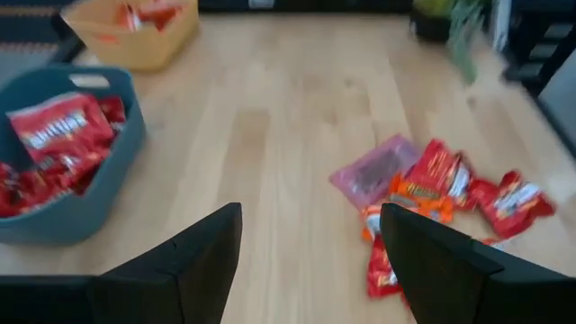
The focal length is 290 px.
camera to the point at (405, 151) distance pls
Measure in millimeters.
358mm
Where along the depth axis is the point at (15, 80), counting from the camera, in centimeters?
33.5cm
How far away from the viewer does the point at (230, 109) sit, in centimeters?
41.4cm
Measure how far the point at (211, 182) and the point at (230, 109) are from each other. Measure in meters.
0.125m
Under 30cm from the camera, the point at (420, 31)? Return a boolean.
false
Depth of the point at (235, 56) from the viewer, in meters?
0.497m
